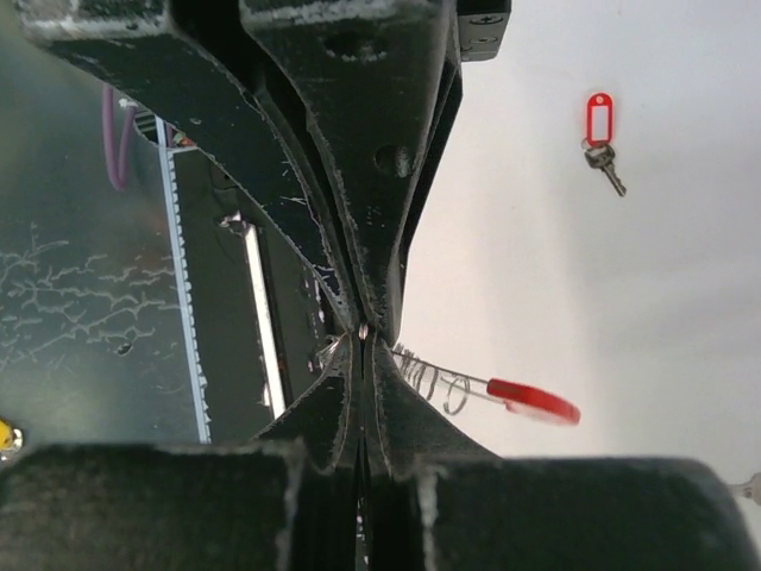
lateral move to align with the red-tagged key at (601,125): right: 8 inches
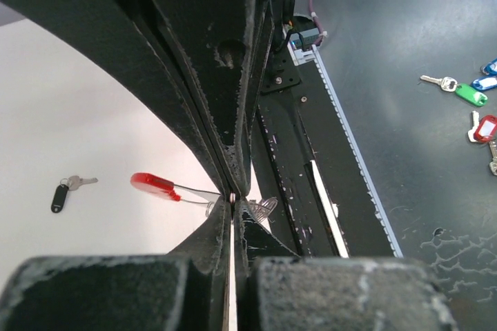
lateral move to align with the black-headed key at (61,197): left: 11 inches
